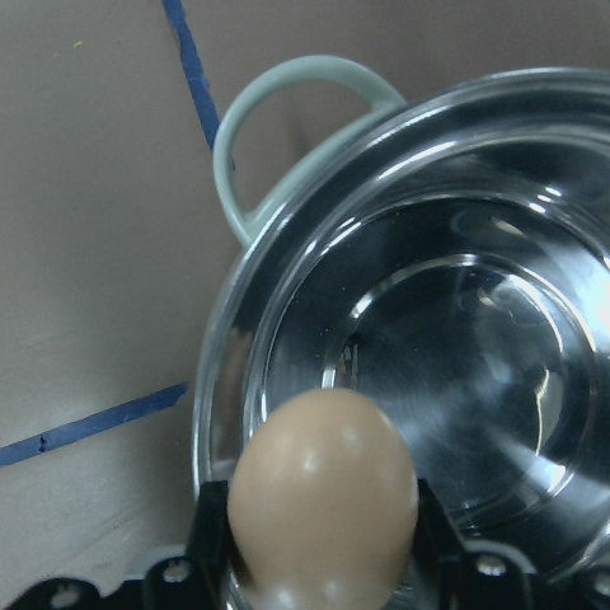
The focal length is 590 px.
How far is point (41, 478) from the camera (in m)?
0.312
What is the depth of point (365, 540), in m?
0.124
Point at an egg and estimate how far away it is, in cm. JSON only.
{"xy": [322, 501], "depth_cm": 12.4}
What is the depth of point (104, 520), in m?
0.314
